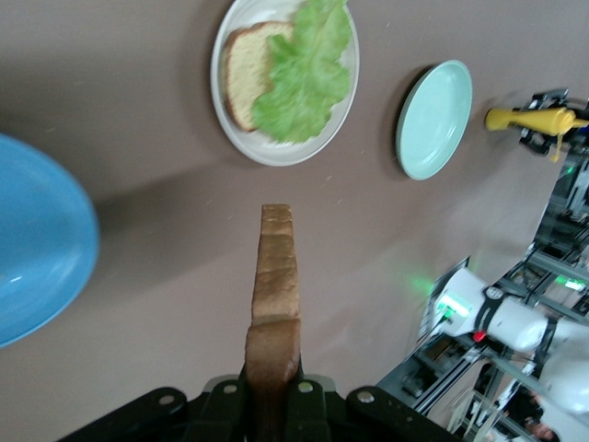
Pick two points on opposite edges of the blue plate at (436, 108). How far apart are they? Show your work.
Physical size ≈ 20.2 cm
Opposite edges: (406, 172), (461, 63)
Size in the image = √((461 − 406)² + (172 − 63)²) = 122 px
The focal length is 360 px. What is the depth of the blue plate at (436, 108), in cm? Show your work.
Distance = focal length × physical size ÷ size in the image = 360 × 20.2 ÷ 122 = 59.6 cm
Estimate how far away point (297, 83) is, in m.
0.393
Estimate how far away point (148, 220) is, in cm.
38.5
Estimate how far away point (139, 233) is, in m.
0.384
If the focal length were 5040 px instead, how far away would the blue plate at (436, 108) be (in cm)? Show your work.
Distance = focal length × physical size ÷ size in the image = 5040 × 20.2 ÷ 122 = 834.5 cm
